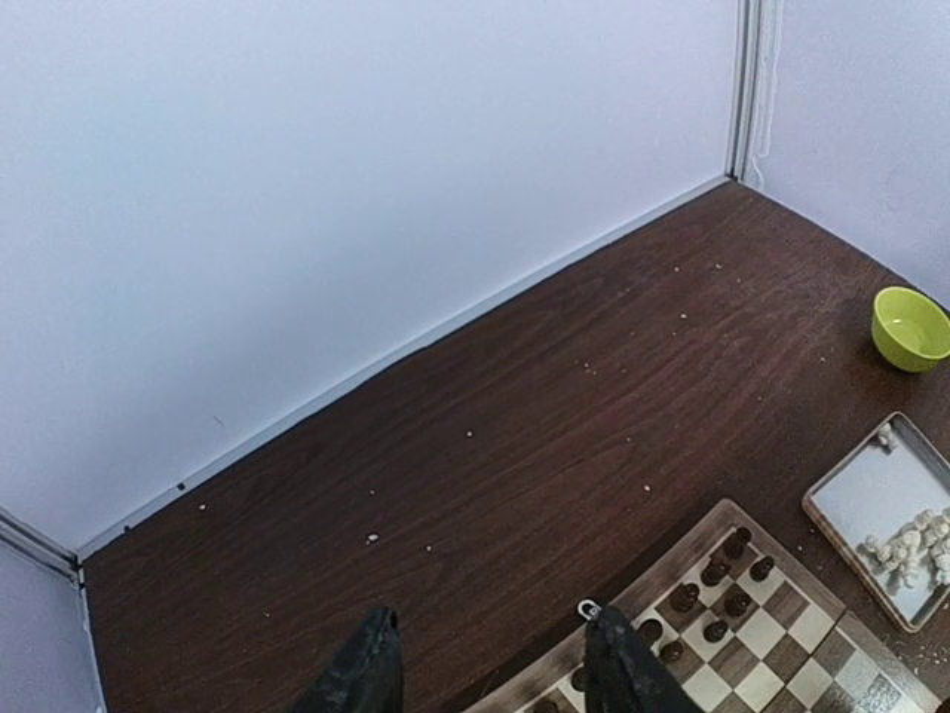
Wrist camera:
Project the fingertip-to-board near [796, 654] vector onto the approach axis: how long is it in metres? Format: JSON

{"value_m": 0.110}

Vertical offset of the board near [796, 654] w.r.t. gripper axis, tool frame. (Unit: metres) Format: JSON Positive means down.

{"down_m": 0.220}

sideways offset the board near [796, 654] vs gripper
(Unit: metres) Format: JSON Positive means right.

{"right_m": 0.226}

